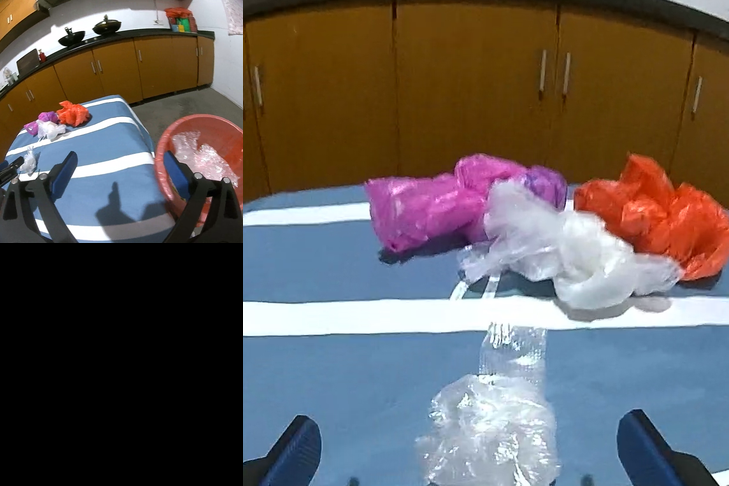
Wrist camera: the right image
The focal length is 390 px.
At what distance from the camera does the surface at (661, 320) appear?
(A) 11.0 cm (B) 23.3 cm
B
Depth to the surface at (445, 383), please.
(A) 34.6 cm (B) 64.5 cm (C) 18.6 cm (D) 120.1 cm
C
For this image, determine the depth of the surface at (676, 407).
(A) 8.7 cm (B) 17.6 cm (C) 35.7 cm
B
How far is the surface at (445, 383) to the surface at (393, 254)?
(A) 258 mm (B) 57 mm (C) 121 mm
C
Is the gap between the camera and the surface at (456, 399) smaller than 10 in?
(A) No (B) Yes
B
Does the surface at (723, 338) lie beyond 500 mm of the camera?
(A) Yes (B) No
B
